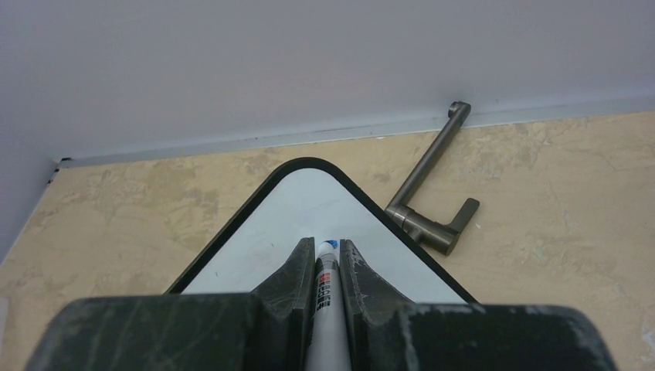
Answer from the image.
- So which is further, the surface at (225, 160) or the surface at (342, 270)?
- The surface at (225, 160) is farther.
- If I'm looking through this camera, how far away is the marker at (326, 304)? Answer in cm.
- It's about 9.7 centimetres away.
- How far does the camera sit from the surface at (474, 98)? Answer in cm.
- 45.1 centimetres or so.
